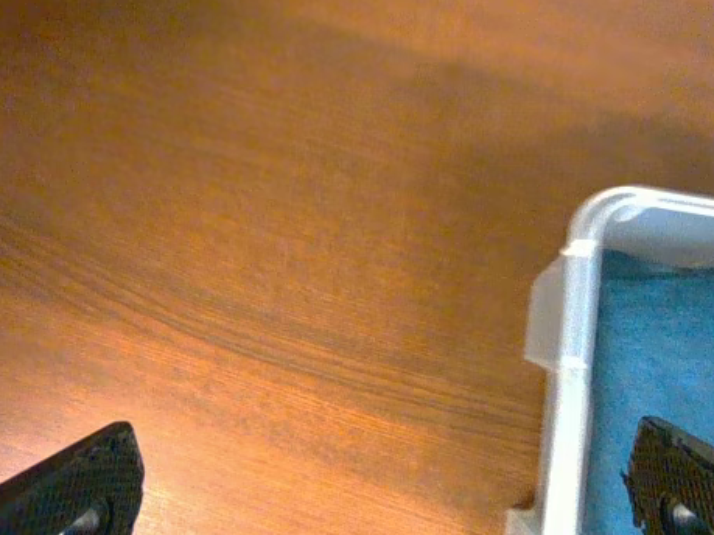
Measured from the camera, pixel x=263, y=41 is forty-one centimetres away.
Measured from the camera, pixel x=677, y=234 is twenty-five centimetres away.
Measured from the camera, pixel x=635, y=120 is thirty-eight centimetres away.
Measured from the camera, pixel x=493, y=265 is thirty-seven centimetres away.
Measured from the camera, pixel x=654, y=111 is thirty-eight centimetres away.
